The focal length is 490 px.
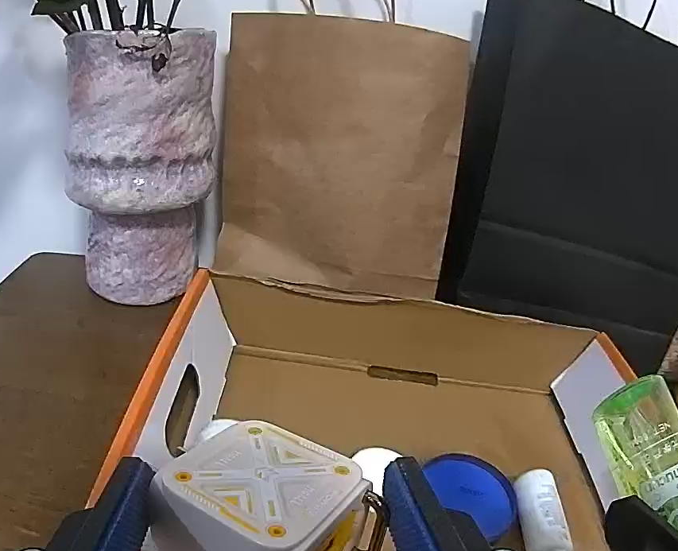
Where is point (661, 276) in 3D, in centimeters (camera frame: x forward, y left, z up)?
(38.8, -30.5, 1.0)

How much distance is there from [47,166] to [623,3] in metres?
0.630

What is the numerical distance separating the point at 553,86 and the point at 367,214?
188 mm

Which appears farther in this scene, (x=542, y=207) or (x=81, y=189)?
(x=542, y=207)

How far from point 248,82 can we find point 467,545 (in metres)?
0.392

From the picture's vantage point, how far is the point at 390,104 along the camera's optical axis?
381 mm

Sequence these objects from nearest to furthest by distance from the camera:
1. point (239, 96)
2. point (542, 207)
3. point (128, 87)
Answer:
point (128, 87) < point (542, 207) < point (239, 96)

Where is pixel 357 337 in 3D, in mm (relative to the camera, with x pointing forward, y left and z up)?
(367, -14, -46)

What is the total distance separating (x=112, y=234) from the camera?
37.6 cm

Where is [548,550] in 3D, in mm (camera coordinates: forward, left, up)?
(222, -122, -145)

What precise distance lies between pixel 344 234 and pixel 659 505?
331 mm

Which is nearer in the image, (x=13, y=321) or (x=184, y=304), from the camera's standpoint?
(x=184, y=304)

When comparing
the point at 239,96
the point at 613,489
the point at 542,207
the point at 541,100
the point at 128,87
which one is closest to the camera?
the point at 613,489

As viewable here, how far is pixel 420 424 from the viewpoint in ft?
1.092

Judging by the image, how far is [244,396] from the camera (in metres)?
0.326

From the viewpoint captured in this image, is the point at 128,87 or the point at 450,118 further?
the point at 450,118

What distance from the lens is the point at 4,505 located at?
203mm

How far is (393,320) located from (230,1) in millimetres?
318

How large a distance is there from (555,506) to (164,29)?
1.310ft

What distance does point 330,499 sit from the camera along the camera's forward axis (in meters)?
0.102

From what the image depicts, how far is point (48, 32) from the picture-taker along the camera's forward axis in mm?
391

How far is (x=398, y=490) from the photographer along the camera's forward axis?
0.098 metres

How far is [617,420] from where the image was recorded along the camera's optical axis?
5.57 inches
